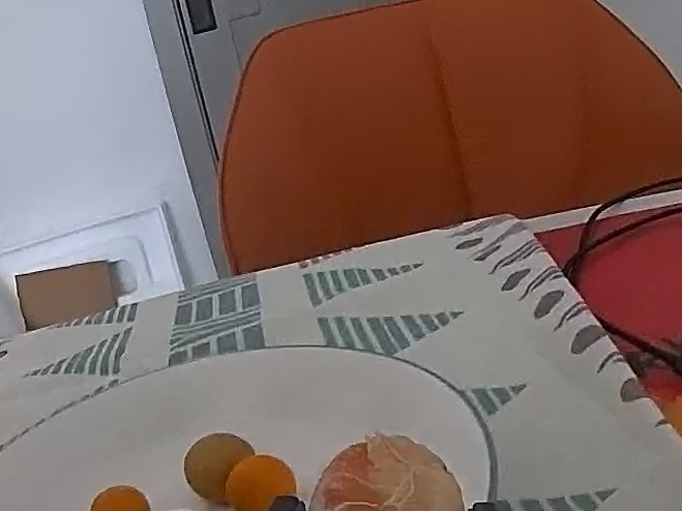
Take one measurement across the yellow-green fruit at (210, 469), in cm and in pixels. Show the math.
Actual size: about 2.5 cm
Opposite edges: (197, 493), (230, 435)
Size in pixels = sqrt((230 - 197)^2 + (493 - 435)^2) = 67 px
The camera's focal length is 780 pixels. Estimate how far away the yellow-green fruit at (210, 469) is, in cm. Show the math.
Distance from the camera = focal length * actual size / size in pixels = 780 * 2.5 / 67 = 29.1 cm
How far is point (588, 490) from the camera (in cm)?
24.9
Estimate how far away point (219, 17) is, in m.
1.51
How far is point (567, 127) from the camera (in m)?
0.74
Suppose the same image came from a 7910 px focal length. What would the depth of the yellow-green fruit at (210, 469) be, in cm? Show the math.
Distance from the camera = focal length * actual size / size in pixels = 7910 * 2.5 / 67 = 295.1 cm
